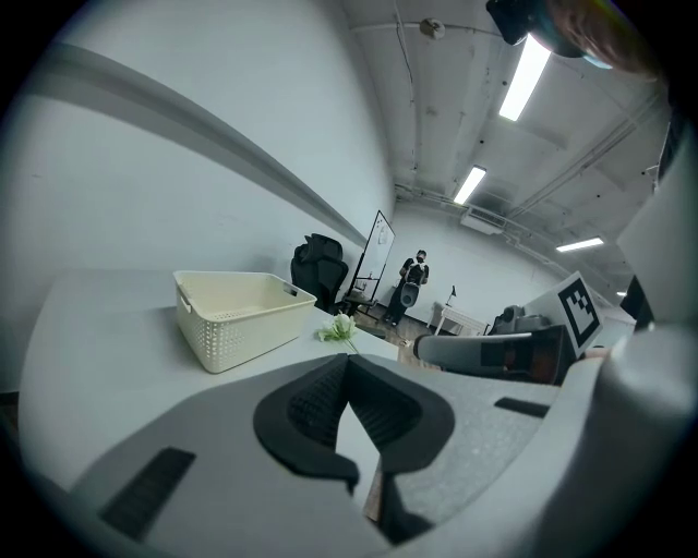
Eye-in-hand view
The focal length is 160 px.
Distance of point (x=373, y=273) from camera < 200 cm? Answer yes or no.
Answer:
no
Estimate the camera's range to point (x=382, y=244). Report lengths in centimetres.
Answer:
250.8
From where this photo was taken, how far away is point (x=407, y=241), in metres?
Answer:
4.226
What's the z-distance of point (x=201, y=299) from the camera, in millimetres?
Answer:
380
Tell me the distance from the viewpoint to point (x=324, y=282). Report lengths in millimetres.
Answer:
1395
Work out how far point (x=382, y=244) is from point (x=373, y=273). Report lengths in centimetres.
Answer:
47.0
